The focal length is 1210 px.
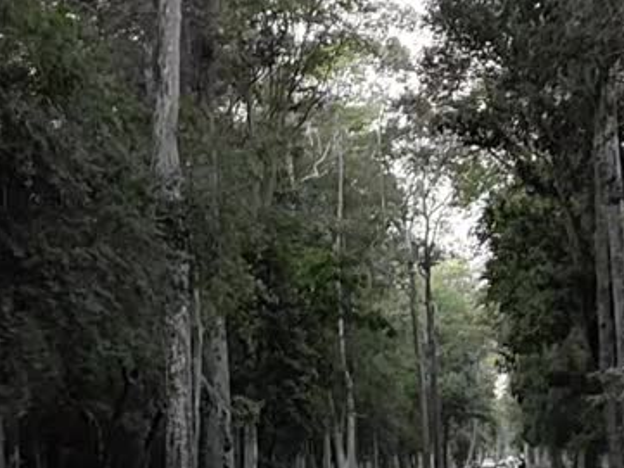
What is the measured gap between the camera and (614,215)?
34718 millimetres

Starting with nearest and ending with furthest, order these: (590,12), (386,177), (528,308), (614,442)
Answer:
(590,12) < (614,442) < (528,308) < (386,177)

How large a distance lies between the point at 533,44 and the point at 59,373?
13.4 m

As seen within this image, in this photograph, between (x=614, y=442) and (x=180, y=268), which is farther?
(x=614, y=442)

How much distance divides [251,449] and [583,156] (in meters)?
15.4

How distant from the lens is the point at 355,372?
2303 inches

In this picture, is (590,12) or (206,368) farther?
(206,368)

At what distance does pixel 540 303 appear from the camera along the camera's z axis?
143ft

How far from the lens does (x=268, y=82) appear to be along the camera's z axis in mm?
42212

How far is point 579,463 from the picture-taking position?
73593 millimetres

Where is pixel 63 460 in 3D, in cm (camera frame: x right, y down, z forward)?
(-957, 872, 4703)

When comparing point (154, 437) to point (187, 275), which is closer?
point (187, 275)

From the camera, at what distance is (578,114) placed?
109 feet

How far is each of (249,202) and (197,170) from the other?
118 inches

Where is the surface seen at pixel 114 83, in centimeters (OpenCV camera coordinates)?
(-389, -297, 2414)

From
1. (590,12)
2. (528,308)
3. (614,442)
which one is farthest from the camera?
(528,308)

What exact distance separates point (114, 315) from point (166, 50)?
715 centimetres

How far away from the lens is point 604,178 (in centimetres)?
3498

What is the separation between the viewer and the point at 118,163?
22476 mm

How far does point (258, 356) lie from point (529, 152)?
40.2 ft

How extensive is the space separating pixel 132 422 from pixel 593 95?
18515 mm

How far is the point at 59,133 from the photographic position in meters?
21.1

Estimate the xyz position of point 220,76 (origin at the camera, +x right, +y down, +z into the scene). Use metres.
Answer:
(-2.92, -5.02, 38.89)
